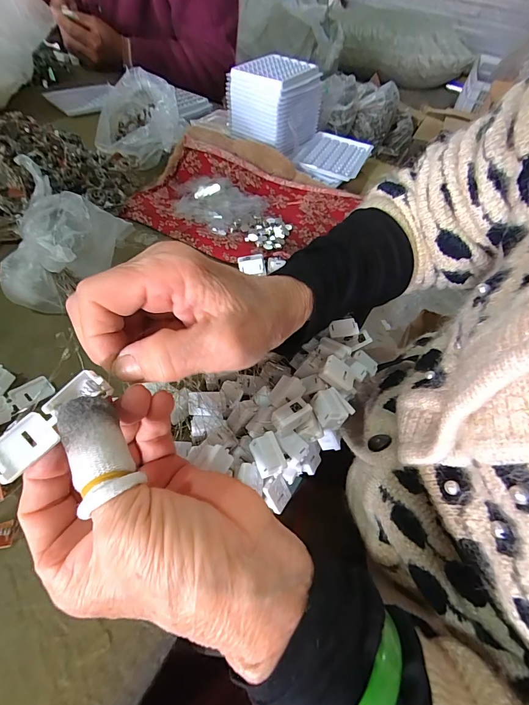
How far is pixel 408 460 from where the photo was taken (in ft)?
0.710

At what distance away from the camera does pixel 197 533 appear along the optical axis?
0.429 ft

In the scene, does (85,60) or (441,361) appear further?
(85,60)

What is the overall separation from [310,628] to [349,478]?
0.650 ft

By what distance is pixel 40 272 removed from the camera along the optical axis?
31.3 centimetres

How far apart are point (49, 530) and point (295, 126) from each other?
0.587m

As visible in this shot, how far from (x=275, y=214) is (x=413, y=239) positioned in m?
0.216

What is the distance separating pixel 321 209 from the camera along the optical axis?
47.1 cm

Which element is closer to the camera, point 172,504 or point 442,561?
point 172,504

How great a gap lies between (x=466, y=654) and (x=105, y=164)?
1.911 feet

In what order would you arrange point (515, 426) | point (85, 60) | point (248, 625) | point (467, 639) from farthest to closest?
point (85, 60) → point (467, 639) → point (515, 426) → point (248, 625)

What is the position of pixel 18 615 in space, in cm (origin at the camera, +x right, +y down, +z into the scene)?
(-13.4, 14.3, 19.0)

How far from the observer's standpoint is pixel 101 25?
72.5 cm

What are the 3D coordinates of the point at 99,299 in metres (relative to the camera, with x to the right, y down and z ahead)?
(-0.072, -0.023, 0.153)

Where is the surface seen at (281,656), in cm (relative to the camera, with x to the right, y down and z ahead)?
(0.7, 11.7, 13.4)

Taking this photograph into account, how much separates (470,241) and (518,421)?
17.1 cm

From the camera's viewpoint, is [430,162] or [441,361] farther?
[430,162]

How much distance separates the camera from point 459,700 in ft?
0.523

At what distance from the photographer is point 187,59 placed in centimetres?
81.8

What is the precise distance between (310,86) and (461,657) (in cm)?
65.2

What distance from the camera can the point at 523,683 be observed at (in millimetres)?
217

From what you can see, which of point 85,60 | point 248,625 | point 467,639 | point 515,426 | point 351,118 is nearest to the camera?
point 248,625

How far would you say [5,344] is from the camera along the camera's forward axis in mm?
300
